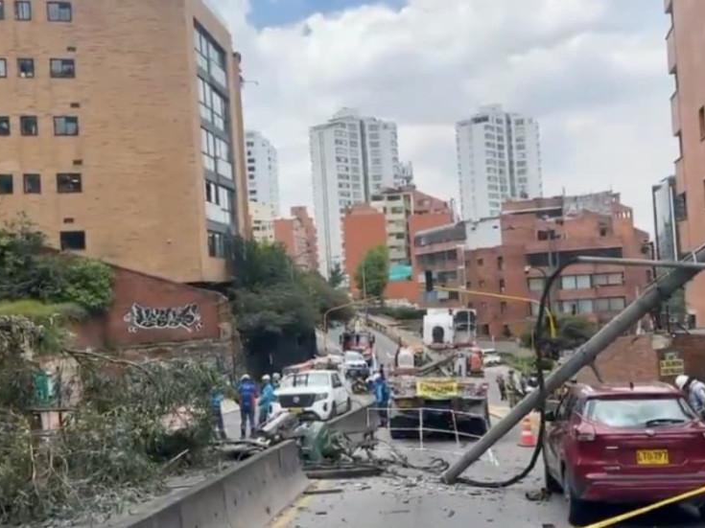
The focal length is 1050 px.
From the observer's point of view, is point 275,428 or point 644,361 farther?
point 644,361

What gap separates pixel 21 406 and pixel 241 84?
6087 cm

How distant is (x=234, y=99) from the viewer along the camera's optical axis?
65719 millimetres

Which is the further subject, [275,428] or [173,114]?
[173,114]

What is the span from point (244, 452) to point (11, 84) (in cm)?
4195

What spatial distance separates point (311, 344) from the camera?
226 feet

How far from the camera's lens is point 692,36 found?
3987 centimetres

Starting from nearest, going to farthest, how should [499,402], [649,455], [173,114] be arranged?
[649,455] < [499,402] < [173,114]

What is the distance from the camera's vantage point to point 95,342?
150ft

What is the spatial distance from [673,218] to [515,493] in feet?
105

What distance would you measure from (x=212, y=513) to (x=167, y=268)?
1711 inches

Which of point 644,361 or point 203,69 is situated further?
point 203,69

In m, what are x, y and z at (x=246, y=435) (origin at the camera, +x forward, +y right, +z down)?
(26.07, -2.66, 4.28)

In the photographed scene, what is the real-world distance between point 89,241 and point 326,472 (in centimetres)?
3822

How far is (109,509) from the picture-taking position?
34.7ft

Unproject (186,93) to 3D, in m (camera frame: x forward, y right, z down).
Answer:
(53.94, -8.58, -8.82)

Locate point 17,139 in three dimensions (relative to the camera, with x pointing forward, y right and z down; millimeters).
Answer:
(53424, -17200, -6407)

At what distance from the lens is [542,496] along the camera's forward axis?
14.6m

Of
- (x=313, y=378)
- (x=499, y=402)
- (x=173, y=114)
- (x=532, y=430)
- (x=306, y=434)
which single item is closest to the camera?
(x=306, y=434)

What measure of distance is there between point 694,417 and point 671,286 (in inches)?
168

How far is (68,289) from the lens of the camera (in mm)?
44851

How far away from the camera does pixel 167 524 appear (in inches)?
364

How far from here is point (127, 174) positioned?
175ft
